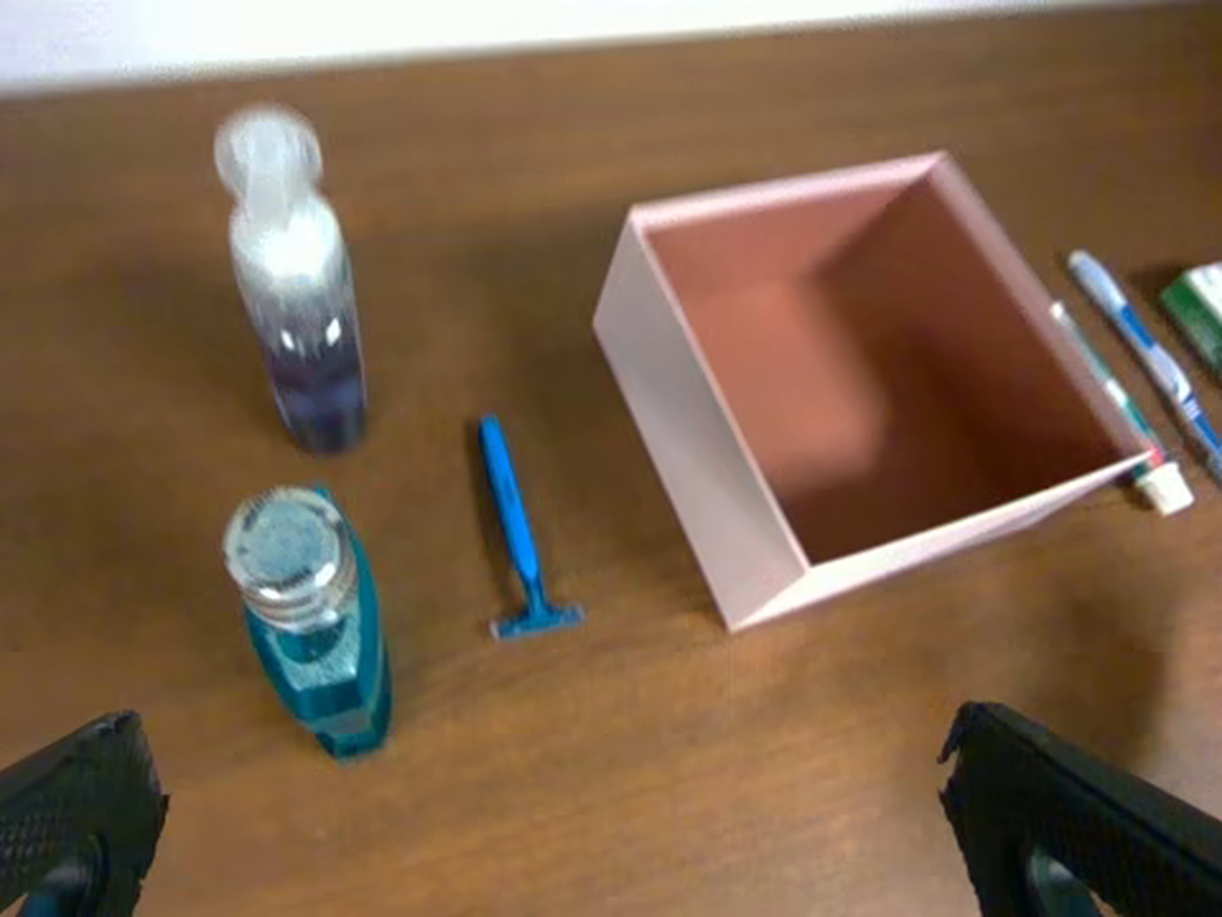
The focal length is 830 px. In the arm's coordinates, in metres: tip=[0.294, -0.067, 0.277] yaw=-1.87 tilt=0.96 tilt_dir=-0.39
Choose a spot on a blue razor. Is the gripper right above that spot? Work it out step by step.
Blue razor: pixel (546, 615)
Where the gripper would land: (468, 863)
Offset right in the picture ≈ 0.030 m
Offset up in the picture ≈ 0.107 m
Picture right, in the arm's axes = (cos(yaw), sin(yaw)) = (cos(-1.87), sin(-1.87)) = (-0.295, -0.956)
Picture up, in the arm's axes = (-sin(yaw), cos(yaw)) = (0.956, -0.295)
Move = offset right × picture right + offset up × picture up = 0.030 × (-0.295, -0.956) + 0.107 × (0.956, -0.295) = (0.093, -0.060) m
Target = tip + move = (0.294, -0.067) + (0.093, -0.060) = (0.387, -0.127) m
Length of the move = √(0.093² + (-0.060)²) = 0.111 m
Lined up (within 0.02 m)? 0.111 ≥ 0.02, so no
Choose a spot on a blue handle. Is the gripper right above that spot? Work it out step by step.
Blue handle: pixel (500, 469)
Where the gripper would land: (468, 863)
Offset right in the picture ≈ 0.005 m
Offset up in the picture ≈ 0.175 m
Picture right, in the arm's axes = (cos(yaw), sin(yaw)) = (cos(-1.87), sin(-1.87)) = (-0.295, -0.956)
Picture up, in the arm's axes = (-sin(yaw), cos(yaw)) = (0.956, -0.295)
Move = offset right × picture right + offset up × picture up = 0.005 × (-0.295, -0.956) + 0.175 × (0.956, -0.295) = (0.166, -0.056) m
Target = tip + move = (0.294, -0.067) + (0.166, -0.056) = (0.460, -0.123) m
Length of the move = √(0.166² + (-0.056)²) = 0.175 m
Lined up (within 0.02 m)? 0.175 ≥ 0.02, so no
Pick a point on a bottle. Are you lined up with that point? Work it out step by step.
Bottle: pixel (291, 263)
Where the gripper would land: (468, 863)
Offset right in the picture ≈ -0.083 m
Offset up in the picture ≈ 0.195 m
Picture right, in the arm's axes = (cos(yaw), sin(yaw)) = (cos(-1.87), sin(-1.87)) = (-0.295, -0.956)
Picture up, in the arm's axes = (-sin(yaw), cos(yaw)) = (0.956, -0.295)
Move = offset right × picture right + offset up × picture up = -0.083 × (-0.295, -0.956) + 0.195 × (0.956, -0.295) = (0.211, 0.022) m
Target = tip + move = (0.294, -0.067) + (0.211, 0.022) = (0.505, -0.045) m
Length of the move = √(0.211² + 0.022²) = 0.212 m
Lined up (within 0.02 m)? 0.212 ≥ 0.02, so no
